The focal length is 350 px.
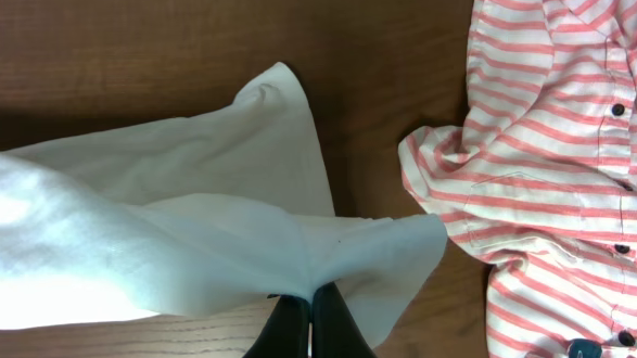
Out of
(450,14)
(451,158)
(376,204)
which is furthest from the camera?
(450,14)

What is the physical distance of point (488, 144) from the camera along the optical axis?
31.9 centimetres

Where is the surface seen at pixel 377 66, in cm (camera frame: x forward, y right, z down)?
(35.6, 5.9, -11.4)

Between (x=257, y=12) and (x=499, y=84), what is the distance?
0.821 feet

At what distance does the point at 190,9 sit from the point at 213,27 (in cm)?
3.0

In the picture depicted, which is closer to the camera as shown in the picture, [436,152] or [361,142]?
[436,152]

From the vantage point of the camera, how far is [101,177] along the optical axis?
1.032 feet

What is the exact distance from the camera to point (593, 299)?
1.088 feet

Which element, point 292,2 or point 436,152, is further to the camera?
point 292,2

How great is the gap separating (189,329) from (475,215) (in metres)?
0.282

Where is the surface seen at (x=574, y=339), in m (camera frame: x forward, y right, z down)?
(0.327, 0.235, 0.147)

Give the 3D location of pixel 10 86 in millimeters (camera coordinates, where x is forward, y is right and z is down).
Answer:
(325, -294, -88)

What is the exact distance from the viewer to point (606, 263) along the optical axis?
32.9 centimetres

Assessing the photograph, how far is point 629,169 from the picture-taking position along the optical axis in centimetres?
34.3

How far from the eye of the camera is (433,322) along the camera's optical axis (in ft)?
1.091

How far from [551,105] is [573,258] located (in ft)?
0.478

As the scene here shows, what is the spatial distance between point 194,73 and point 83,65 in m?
0.108

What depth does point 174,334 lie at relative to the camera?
314 millimetres

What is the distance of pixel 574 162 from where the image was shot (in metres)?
0.352

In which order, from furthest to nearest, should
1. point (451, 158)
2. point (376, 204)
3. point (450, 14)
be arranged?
point (450, 14), point (376, 204), point (451, 158)

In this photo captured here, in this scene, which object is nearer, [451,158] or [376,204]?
[451,158]

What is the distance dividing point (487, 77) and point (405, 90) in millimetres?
81

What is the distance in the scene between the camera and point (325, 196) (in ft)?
1.097
